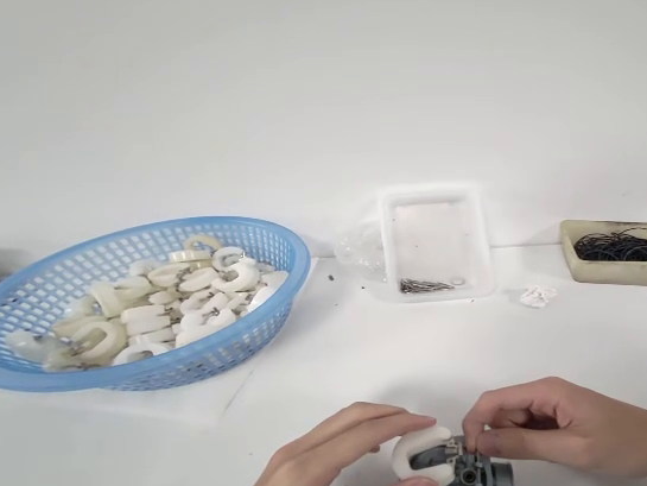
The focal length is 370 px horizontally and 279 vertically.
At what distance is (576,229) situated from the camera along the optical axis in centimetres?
44.4

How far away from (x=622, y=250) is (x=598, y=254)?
29 mm

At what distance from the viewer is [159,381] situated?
0.36 m

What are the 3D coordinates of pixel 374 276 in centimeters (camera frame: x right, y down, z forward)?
(6.8, 5.7, 49.1)

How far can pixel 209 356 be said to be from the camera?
1.145ft

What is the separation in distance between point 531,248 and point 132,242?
0.52 m

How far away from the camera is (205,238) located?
52.5cm

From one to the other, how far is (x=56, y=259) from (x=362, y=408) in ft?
1.33

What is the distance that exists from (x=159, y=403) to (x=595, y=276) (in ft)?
1.60

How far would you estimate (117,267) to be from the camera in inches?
20.47

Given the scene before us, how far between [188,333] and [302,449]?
0.18m

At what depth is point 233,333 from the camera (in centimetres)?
33.6

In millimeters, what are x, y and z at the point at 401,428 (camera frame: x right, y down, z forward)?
(46, 146, 215)

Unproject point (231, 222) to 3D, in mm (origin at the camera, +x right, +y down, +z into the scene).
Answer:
(-104, -32, 504)

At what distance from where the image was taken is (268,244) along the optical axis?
0.48m

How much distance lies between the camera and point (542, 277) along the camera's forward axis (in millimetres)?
433

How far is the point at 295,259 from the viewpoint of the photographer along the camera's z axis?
1.323 ft

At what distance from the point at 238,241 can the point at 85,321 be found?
17.6 cm
